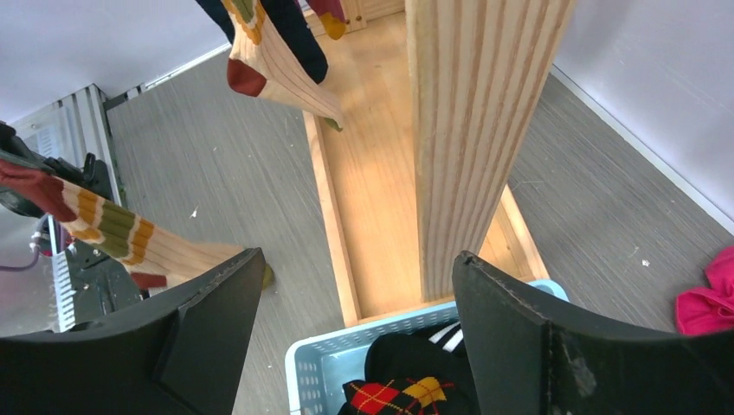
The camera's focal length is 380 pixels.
Determine if the end effector, advanced 10 cm along its pointing direction, would still be short of the blue basket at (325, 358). (Y/N) Answer: N
The wooden post at (482, 42) sideways from the fingers: how far? Roughly is fine. Answer: 4 cm right
What lateral offset separates the blue basket from the gripper's fingertips? Roughly is fine. Answer: 4 cm left
